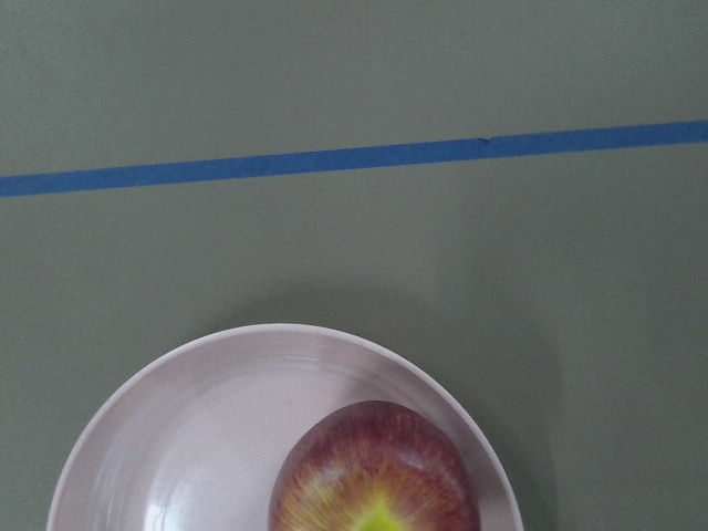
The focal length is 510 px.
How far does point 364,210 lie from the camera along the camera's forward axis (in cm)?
24.3

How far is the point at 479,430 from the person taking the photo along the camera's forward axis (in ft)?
0.696

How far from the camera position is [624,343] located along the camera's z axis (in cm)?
23.4

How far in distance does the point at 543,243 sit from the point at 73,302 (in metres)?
0.226

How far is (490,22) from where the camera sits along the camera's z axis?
242 millimetres

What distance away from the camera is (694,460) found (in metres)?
0.231

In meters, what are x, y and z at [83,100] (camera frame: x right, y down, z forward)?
(-0.132, -0.082, 0.251)

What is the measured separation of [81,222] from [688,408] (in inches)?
11.70

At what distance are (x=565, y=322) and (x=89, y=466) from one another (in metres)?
0.221

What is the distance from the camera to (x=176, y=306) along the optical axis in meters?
0.246

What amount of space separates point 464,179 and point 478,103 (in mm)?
37

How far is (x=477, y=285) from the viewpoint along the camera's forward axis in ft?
0.783

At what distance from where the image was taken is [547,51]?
0.788 feet

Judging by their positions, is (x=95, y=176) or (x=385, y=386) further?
(x=95, y=176)

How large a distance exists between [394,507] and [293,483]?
35 mm

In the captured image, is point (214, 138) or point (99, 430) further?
point (214, 138)

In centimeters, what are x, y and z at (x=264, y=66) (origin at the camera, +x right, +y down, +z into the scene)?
(-4.3, -9.7, 24.7)

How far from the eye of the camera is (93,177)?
0.819 ft

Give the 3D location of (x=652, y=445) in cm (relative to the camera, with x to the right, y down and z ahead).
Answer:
(13.5, 8.1, 23.2)

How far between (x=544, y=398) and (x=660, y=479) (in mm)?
63

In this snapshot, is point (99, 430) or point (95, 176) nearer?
point (99, 430)
